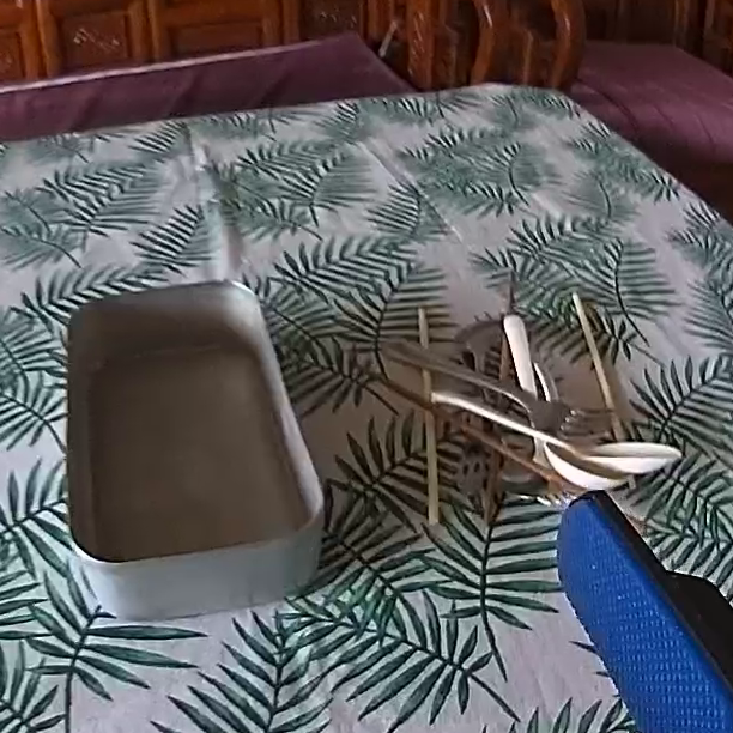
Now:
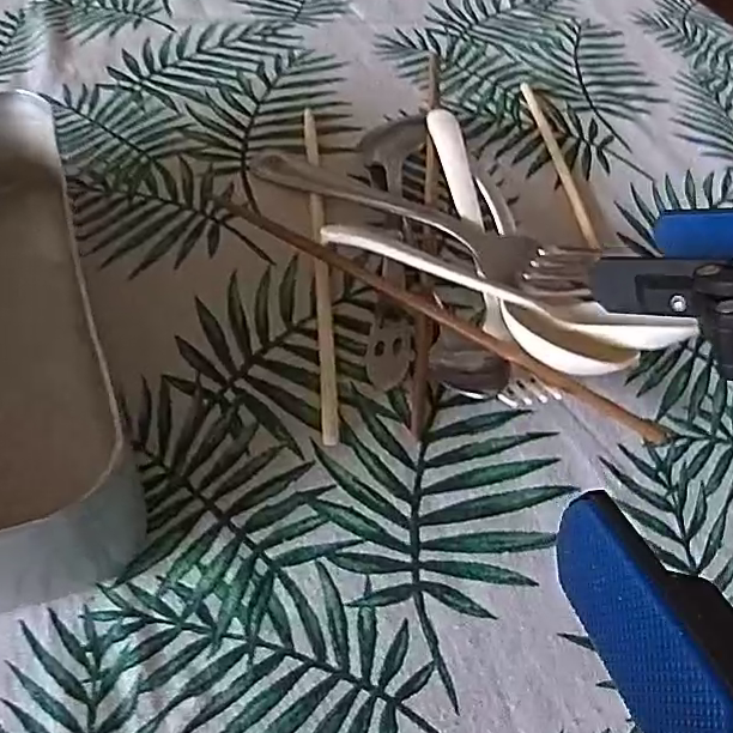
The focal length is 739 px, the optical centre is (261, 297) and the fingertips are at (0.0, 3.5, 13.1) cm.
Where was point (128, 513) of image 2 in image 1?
[310, 556]
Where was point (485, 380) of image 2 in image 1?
[532, 490]
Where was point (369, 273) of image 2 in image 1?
[461, 422]
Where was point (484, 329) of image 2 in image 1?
[533, 460]
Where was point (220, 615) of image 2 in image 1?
[363, 618]
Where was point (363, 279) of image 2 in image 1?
[456, 426]
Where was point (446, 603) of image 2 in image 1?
[501, 618]
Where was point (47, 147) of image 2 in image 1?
[254, 326]
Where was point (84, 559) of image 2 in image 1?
[277, 583]
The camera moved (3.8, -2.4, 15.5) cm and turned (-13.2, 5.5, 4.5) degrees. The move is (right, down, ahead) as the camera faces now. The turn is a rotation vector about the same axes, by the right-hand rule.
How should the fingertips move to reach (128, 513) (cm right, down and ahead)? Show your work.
Match in image 1: (310, 556)
Lens distortion: small
Corrected for the turn = (310, 556) rotated by (13.2, -5.5, -4.5) degrees = (251, 374)
Disparity in y = 374 − 513 = -139 px
Pixels from centre = 374 − 297 = 77 px
Depth = (focal length × move down − pixels from centre × move ahead) ÷ disparity = (739 × (-2.4) − 77 × 15.5) ÷ (-139) = (-1773.6 − 1193.5) ÷ (-139) = -2967.1 ÷ (-139) = 21.3 cm
Right of the camera ≈ -4.0 cm
Down from the camera ≈ 6.5 cm
From the fingertips = (right, down, depth) − fingertips = (-4.0, 6.5, 21.3) − (0.0, 3.5, 13.1) = (-4.0, 3.0, 8.2) cm
Is that point where the fingertips would close? no
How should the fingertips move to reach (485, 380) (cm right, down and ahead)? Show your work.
Match in image 1: (532, 490)
Lens distortion: too large to triangulate
Estimated depth ≈ 25.9 cm
Right of the camera ≈ 8.2 cm
Down from the camera ≈ 3.0 cm
From the fingertips = (right, down, depth) − fingertips = (8.2, 3.0, 25.9) − (0.0, 3.5, 13.1) = (8.2, -0.5, 12.8) cm
Is that point where the fingertips would close? no
